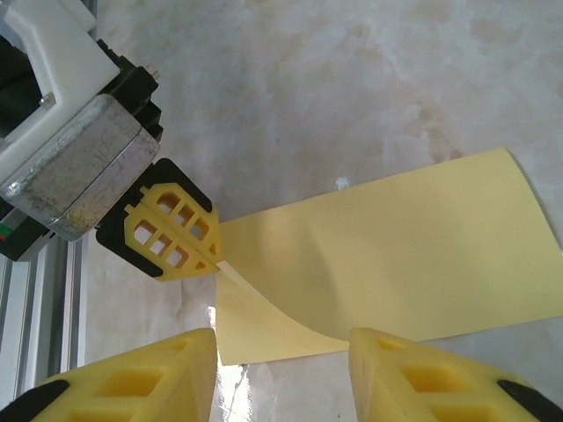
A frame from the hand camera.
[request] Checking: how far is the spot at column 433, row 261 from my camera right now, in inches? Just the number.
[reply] 7.5
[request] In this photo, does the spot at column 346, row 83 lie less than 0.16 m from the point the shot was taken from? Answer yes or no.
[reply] no
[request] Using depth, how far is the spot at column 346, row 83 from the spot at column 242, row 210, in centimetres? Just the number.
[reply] 12.1
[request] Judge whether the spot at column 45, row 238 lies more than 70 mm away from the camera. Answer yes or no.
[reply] yes
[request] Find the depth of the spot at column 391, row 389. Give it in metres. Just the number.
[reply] 0.061
